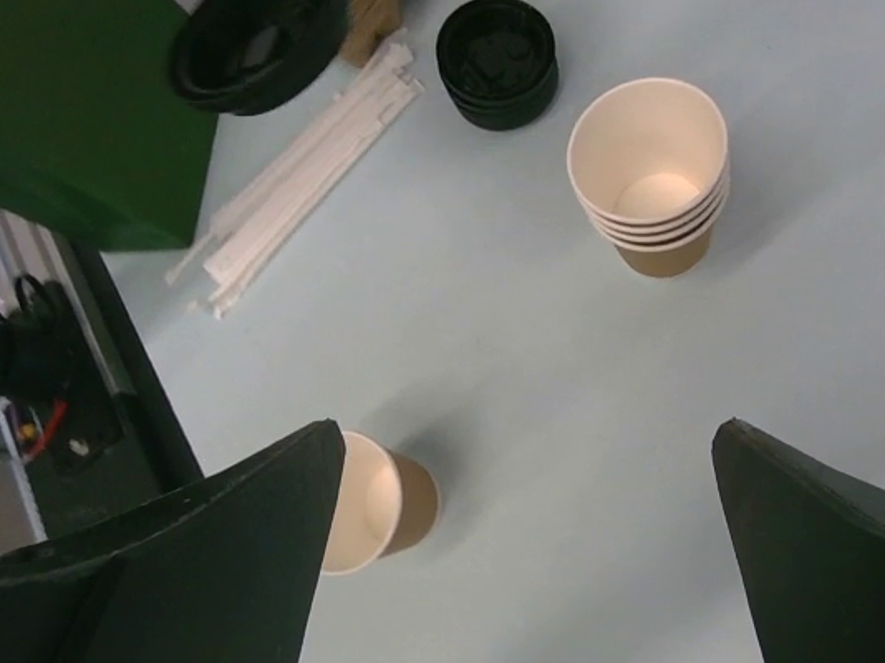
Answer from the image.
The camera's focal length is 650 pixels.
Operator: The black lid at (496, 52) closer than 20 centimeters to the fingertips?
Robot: nope
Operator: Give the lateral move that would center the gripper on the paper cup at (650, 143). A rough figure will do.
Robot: 8 centimeters right
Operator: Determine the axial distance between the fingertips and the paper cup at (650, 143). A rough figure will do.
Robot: 28 centimeters
